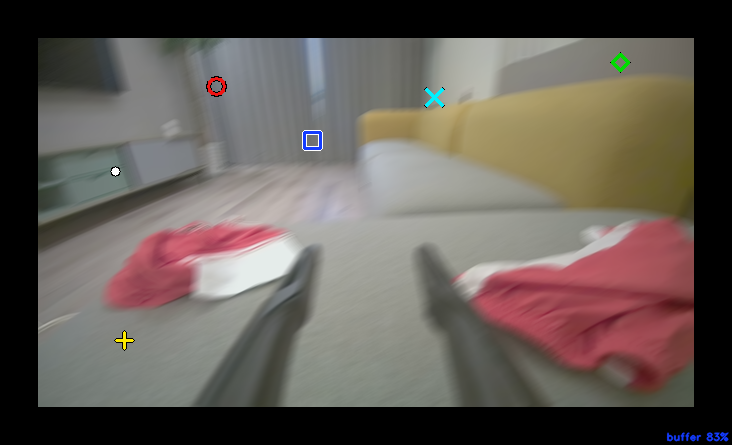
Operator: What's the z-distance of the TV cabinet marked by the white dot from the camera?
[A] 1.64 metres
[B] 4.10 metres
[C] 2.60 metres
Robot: [A]
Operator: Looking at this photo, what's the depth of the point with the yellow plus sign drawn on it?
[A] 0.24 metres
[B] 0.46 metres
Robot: [A]
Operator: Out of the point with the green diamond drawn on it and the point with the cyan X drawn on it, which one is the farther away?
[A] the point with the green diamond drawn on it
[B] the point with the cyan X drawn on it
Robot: [B]
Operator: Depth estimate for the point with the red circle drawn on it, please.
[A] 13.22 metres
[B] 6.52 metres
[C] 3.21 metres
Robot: [C]
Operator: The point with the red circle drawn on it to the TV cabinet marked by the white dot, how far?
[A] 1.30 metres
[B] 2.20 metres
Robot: [B]
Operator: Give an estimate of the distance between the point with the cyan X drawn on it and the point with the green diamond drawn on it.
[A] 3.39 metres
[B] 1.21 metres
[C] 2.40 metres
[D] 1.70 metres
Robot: [C]
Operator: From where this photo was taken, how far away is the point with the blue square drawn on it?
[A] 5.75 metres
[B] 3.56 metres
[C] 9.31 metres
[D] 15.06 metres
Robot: [B]
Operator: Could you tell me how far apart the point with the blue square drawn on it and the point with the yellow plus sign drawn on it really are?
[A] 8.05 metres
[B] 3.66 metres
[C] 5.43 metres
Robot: [B]
